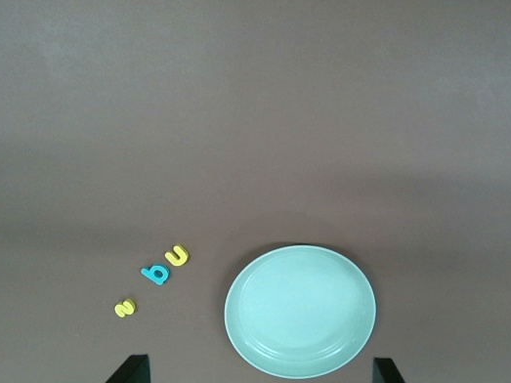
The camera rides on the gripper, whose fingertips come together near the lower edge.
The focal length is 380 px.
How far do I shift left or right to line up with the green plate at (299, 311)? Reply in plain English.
My estimate is 2.8 centimetres to the right.
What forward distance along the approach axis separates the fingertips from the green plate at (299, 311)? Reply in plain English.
About 34.6 centimetres, forward only.
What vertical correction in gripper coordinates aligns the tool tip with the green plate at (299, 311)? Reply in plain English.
Shift 9.4 centimetres down.
